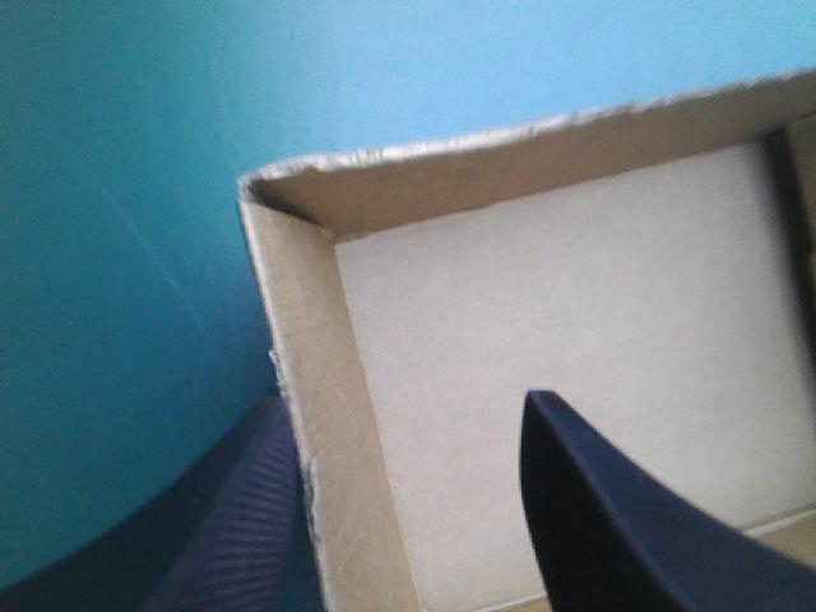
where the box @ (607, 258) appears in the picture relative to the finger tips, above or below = above
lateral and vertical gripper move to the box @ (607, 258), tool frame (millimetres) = right: 96, then down: 26
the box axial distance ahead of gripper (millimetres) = 180
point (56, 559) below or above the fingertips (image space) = below
